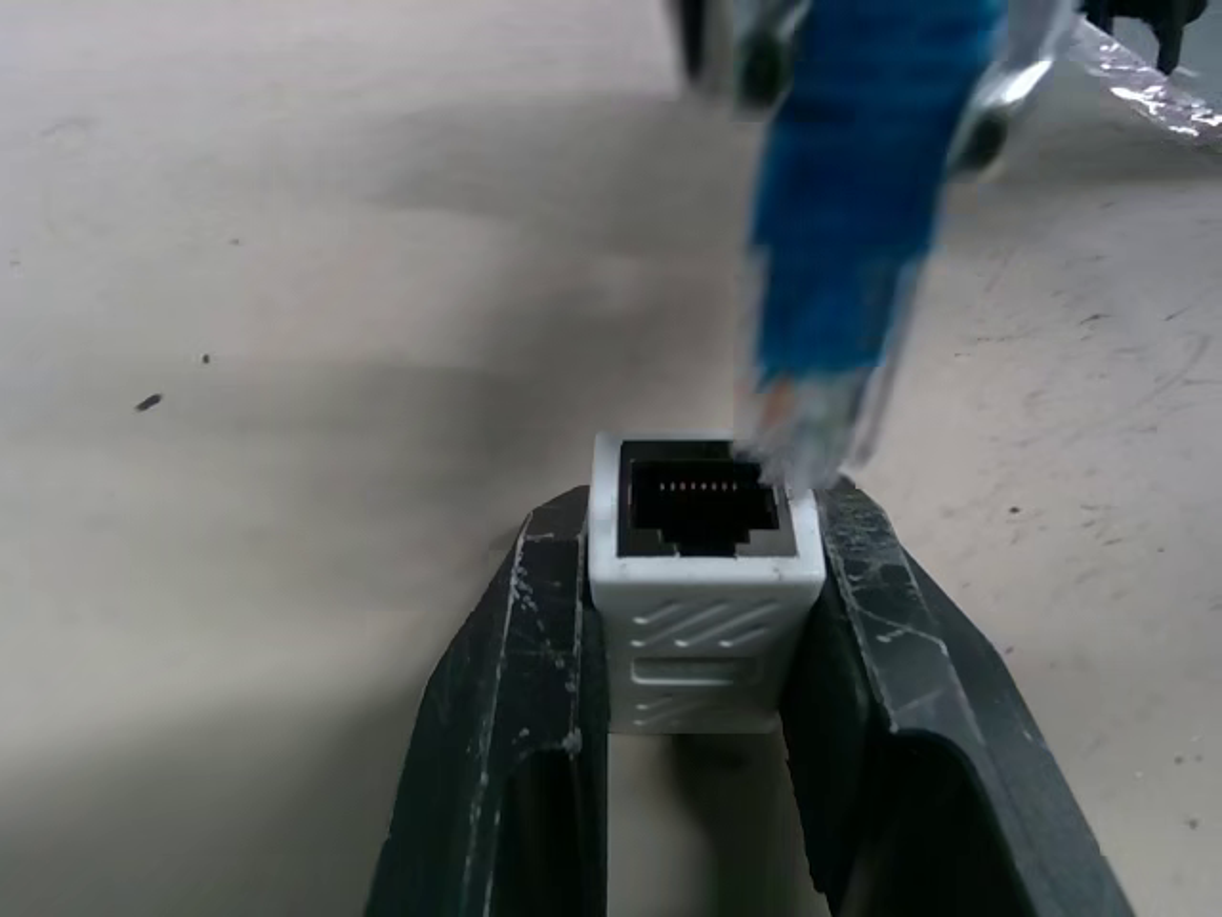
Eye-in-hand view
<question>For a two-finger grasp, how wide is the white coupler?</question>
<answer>about 2.1 centimeters</answer>
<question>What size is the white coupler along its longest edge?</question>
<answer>about 3.1 centimeters</answer>
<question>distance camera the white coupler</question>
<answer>about 6.9 centimeters</answer>
